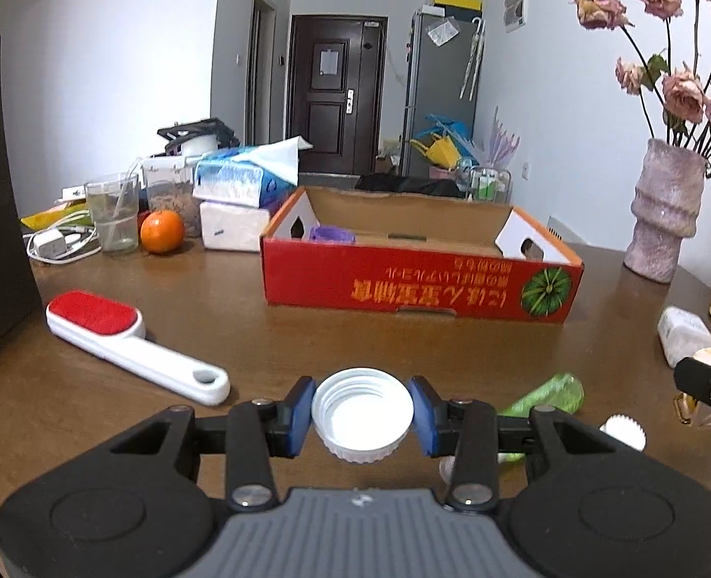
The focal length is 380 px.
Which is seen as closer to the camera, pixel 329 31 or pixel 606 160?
pixel 606 160

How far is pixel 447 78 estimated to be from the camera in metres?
2.67

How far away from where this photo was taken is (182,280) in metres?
0.42

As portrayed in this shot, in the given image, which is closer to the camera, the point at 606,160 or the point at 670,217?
the point at 670,217

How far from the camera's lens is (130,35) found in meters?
2.07

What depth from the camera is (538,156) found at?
1634 millimetres

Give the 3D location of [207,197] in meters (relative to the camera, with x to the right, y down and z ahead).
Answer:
(-0.200, -0.123, 0.475)

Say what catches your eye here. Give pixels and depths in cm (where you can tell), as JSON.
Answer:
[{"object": "small white ribbed cap", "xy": [624, 431]}, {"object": "open red cardboard box", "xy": [416, 288], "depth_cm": 36.6}, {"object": "white bottle cap", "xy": [362, 414], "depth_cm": 14.3}, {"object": "green spray bottle", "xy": [547, 395], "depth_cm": 23.7}]

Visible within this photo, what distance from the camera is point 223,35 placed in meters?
2.31

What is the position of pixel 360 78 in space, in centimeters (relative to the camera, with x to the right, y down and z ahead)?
(4.8, -263.7, 422.4)

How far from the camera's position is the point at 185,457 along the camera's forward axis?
0.253 ft

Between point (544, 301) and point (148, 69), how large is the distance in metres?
3.09

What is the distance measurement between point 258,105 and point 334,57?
131.9 cm

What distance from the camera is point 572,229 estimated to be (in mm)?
1318

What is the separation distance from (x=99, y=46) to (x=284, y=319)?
3355 mm

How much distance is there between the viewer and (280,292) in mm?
374

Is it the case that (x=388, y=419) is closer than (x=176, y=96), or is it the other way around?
(x=388, y=419)

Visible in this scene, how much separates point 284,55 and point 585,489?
4957 millimetres
